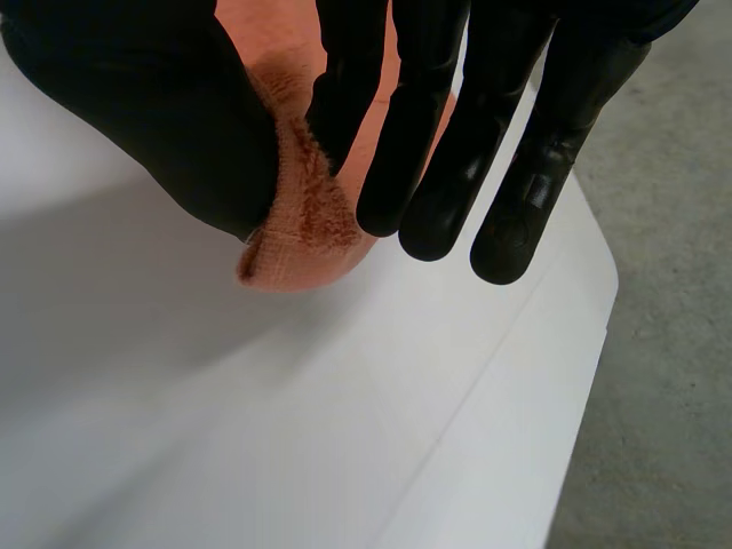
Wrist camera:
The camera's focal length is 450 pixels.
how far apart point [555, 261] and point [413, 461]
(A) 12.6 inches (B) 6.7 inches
(A) 12.6 inches

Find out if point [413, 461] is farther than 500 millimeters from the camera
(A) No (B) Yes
(A) No

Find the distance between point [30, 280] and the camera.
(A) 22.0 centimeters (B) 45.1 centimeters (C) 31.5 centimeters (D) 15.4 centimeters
(D) 15.4 centimeters

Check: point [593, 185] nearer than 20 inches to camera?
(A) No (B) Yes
(A) No

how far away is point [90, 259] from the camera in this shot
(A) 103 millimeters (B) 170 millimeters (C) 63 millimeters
(B) 170 millimeters

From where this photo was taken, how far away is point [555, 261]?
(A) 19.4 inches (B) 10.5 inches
(A) 19.4 inches

